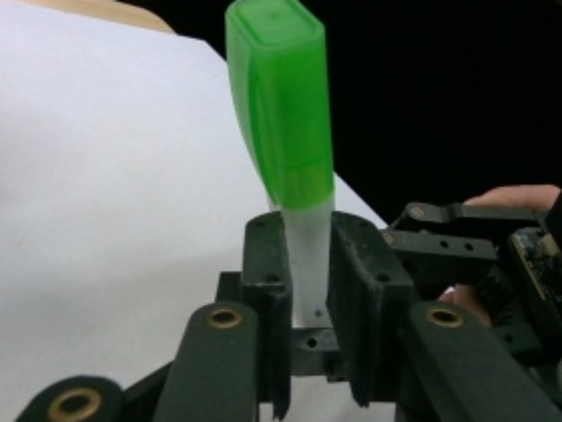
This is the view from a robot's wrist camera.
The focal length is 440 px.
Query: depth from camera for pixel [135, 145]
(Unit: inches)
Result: Approximately 12.5 inches.
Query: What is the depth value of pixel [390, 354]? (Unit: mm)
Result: It's about 80 millimetres away.
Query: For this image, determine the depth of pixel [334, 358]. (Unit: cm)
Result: Close to 14.1 centimetres.
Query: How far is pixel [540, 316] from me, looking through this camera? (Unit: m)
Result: About 0.156 metres.
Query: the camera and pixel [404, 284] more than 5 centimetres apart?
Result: Yes.
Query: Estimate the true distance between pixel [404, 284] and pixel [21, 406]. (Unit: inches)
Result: About 6.1 inches.
